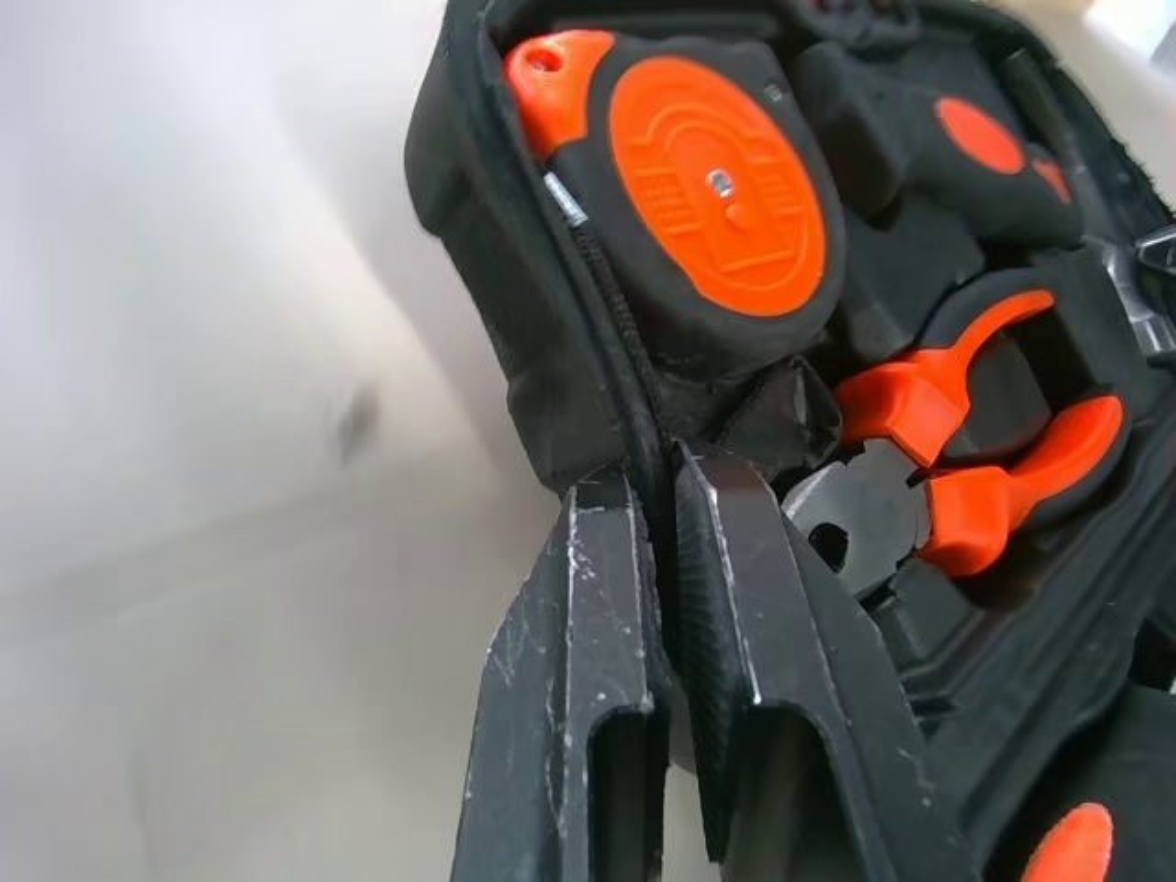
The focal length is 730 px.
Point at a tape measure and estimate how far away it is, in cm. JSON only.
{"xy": [680, 142], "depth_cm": 9.6}
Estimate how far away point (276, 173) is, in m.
0.137
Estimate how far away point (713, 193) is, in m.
0.096
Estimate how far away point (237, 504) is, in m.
0.105
